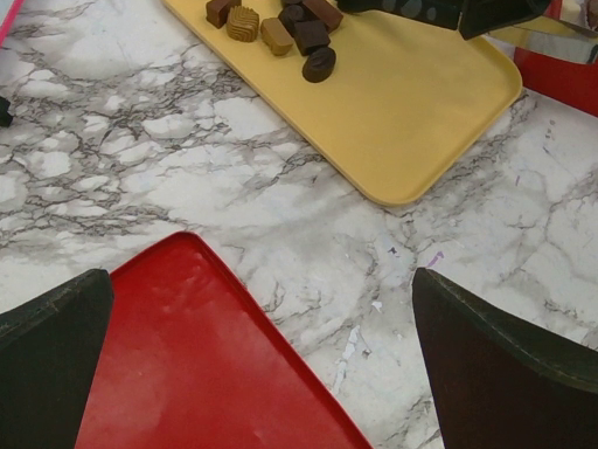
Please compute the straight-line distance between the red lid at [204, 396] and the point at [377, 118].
10.6 in

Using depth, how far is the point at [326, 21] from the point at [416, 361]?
11.8 in

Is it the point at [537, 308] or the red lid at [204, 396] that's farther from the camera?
The point at [537, 308]

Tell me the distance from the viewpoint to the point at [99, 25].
16.6 in

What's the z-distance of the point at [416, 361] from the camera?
14.7 in

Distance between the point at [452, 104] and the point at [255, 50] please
7.4 in

